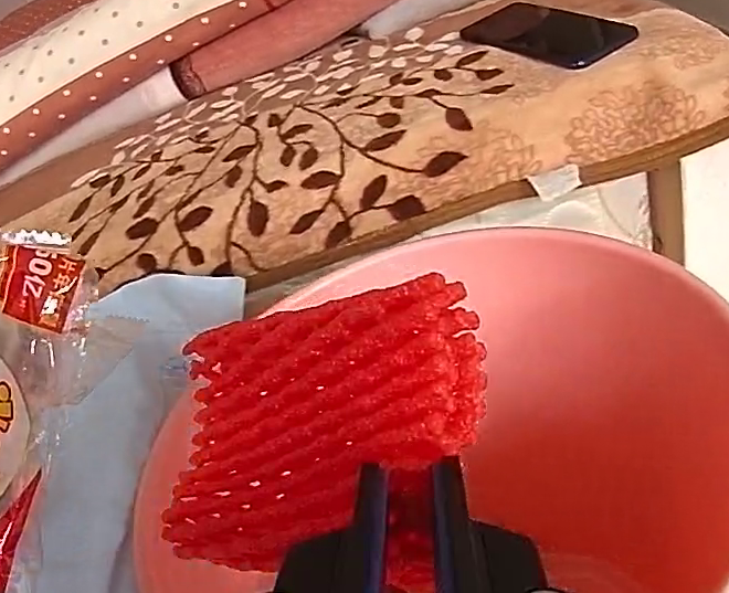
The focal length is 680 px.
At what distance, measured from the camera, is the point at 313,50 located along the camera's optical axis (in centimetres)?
65.3

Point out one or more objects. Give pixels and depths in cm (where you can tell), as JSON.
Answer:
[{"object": "pink basin", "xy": [638, 336], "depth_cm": 26.1}, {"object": "red foam net", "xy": [340, 401]}]

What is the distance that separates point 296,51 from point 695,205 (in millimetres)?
399

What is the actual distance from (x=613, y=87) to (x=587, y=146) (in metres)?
0.05

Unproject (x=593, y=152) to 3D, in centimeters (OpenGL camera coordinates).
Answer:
(15.1, 9.6, -42.7)

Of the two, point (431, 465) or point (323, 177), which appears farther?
point (323, 177)

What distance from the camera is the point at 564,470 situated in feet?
1.10

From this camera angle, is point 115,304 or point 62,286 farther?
point 115,304

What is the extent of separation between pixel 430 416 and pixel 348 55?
560 millimetres

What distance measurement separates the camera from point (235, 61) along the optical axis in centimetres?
62.8

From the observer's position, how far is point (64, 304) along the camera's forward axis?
0.14m

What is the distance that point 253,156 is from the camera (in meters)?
0.49

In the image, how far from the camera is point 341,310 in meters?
0.14

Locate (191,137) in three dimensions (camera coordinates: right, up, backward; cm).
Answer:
(-14.4, 13.2, -54.4)

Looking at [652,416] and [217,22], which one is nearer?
[652,416]

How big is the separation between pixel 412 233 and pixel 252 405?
0.31 metres

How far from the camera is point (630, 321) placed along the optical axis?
0.26 metres

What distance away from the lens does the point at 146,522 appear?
0.718 ft
